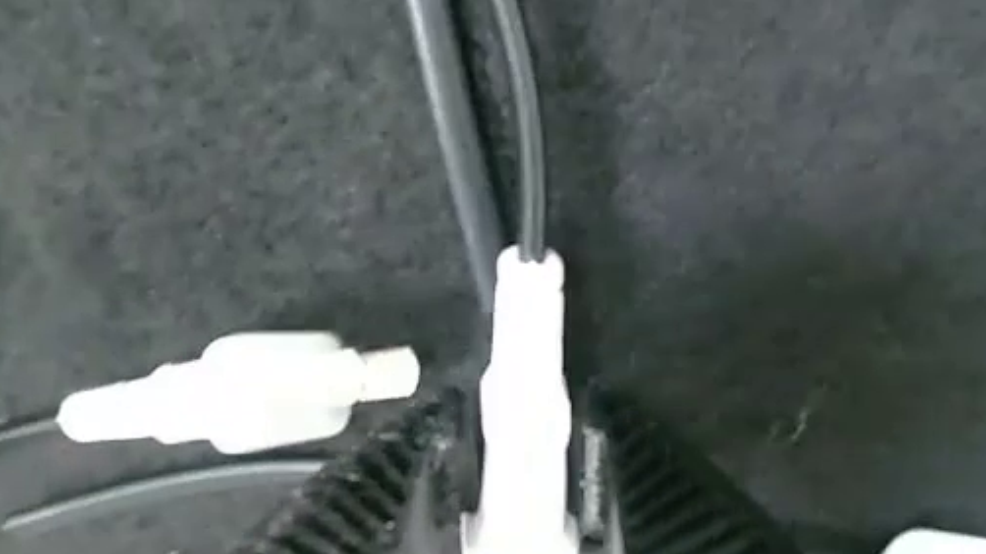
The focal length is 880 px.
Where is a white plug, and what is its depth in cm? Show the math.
Position in the image: (262, 389)
Endpoints: (229, 337), (247, 449)
Size in the image = sqrt((247 - 229)^2 + (449 - 337)^2) = 113 px
Real size ≈ 1.5 cm
Depth = focal length * real size / size in the image = 880 * 1.5 / 113 = 11.7 cm
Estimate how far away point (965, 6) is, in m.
0.09
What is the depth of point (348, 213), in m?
0.11
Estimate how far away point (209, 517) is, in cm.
14.2
